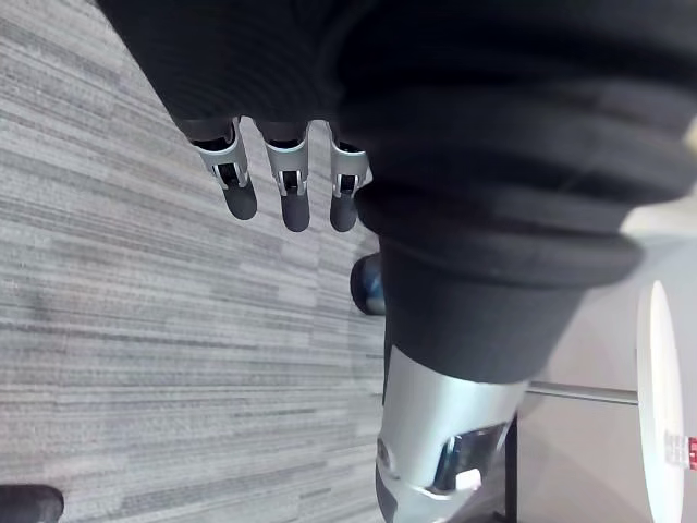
Estimate depth: pixel 378,489. Roughly is fine. Answer: Around 5 inches
From the camera, how far is pixel 160,114? Roughly is fine. Answer: Around 23 inches
what is distance of pixel 582,86 to the camera
Roughly is fine. Answer: Around 2 inches
